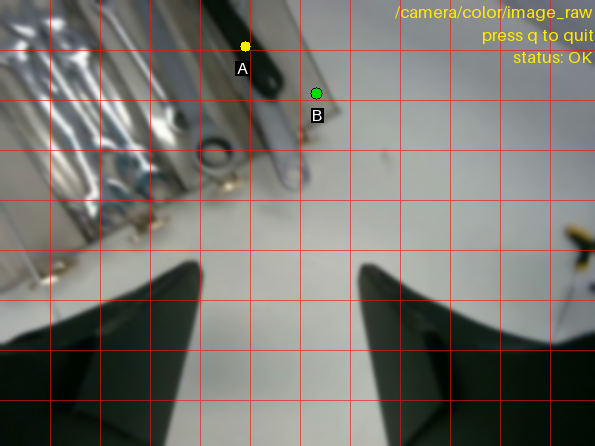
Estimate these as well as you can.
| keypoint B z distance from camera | 33 cm |
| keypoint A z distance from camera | 30 cm |
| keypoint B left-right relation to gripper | right |
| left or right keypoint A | left |
